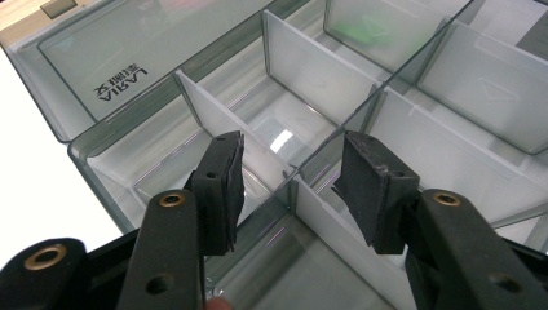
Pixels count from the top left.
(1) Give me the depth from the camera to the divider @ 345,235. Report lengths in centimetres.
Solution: 8.6 centimetres.
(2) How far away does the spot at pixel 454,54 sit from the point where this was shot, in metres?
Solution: 0.126 metres.
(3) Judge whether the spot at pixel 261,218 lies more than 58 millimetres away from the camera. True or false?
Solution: True.
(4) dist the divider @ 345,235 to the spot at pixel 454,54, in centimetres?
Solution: 10.0 centimetres.
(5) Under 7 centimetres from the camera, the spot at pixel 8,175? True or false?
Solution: False.
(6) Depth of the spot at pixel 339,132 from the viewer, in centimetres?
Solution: 9.9 centimetres.
